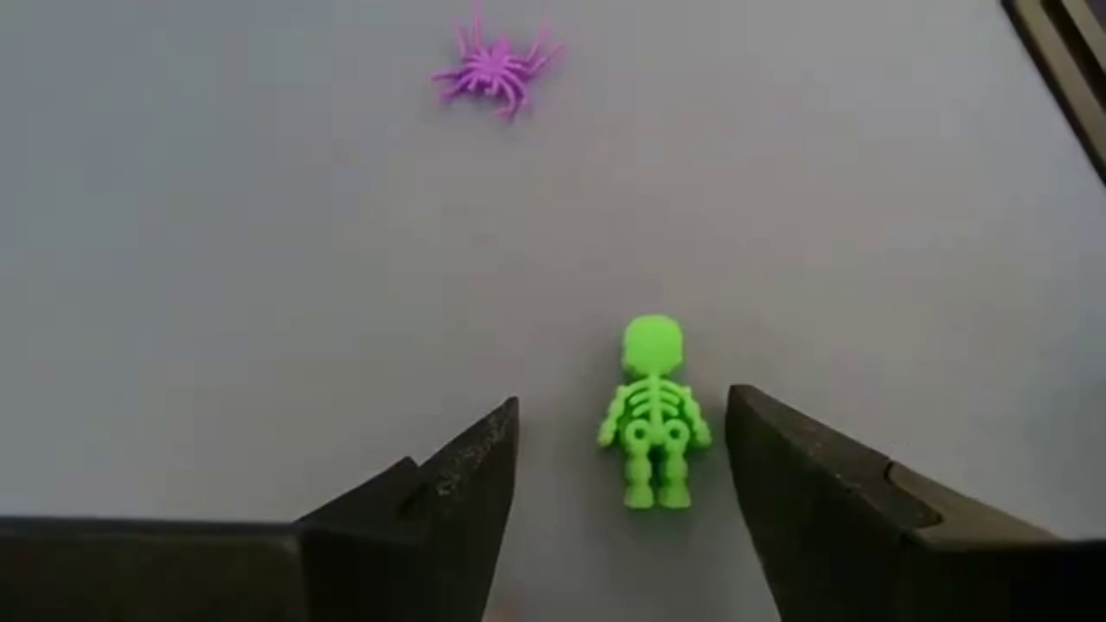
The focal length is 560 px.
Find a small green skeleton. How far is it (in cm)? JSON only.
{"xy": [654, 422], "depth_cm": 9.5}
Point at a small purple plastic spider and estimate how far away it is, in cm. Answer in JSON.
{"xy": [493, 75], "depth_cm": 13.1}
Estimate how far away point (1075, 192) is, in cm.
12.4
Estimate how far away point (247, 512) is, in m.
0.101
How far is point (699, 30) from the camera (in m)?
0.138
